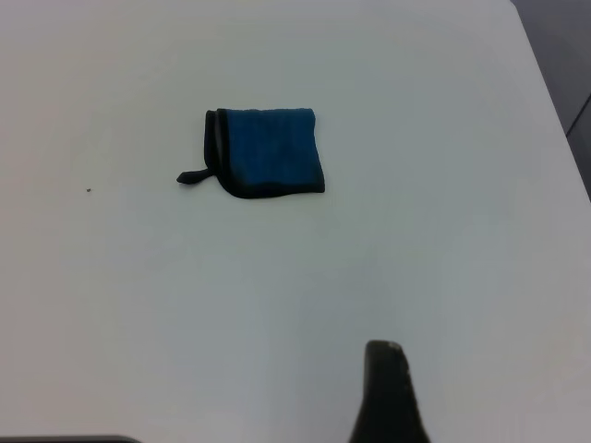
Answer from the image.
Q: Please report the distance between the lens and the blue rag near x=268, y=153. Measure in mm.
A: 584
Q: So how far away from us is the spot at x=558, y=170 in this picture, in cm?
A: 60.0
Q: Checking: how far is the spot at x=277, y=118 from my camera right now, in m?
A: 0.607
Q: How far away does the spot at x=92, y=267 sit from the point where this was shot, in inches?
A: 20.5
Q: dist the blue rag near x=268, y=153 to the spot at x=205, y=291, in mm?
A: 163
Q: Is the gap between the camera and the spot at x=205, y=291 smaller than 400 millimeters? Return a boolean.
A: false
